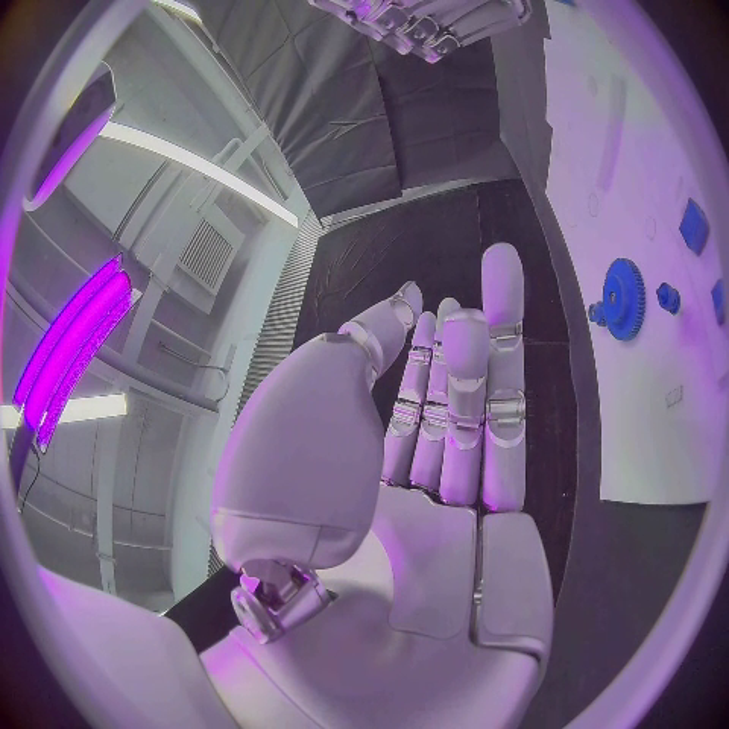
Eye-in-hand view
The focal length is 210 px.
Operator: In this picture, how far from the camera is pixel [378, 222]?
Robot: 3.7 ft.
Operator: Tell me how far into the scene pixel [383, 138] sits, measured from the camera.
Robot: 2.9 ft.
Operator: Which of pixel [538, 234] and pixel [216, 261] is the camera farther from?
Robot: Pixel [216, 261].
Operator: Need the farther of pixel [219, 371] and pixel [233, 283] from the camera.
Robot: Pixel [233, 283].
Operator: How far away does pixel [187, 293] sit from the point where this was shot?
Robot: 4.5 ft.
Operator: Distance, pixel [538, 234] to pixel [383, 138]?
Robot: 3.0 ft.
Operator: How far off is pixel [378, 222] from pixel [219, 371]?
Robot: 5.0 ft.
